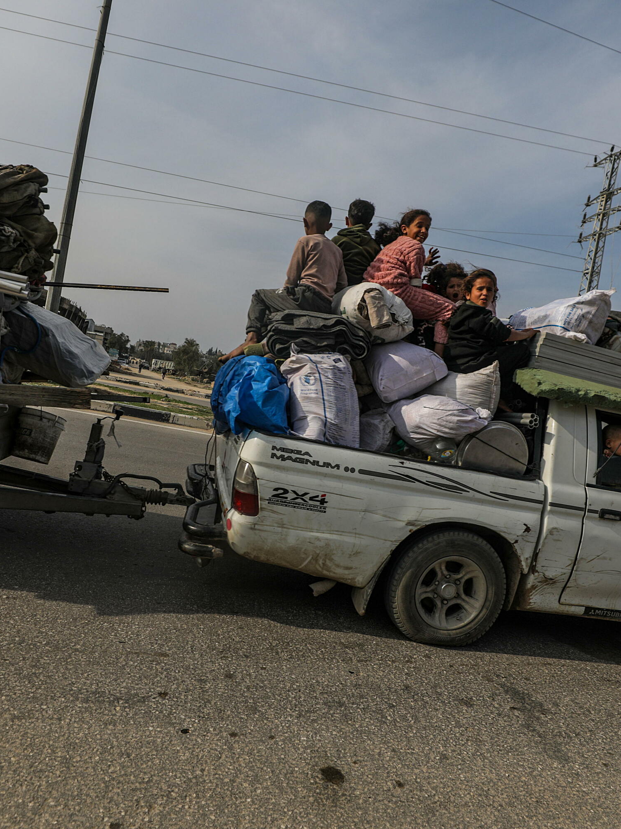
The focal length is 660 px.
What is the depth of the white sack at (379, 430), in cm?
448.0
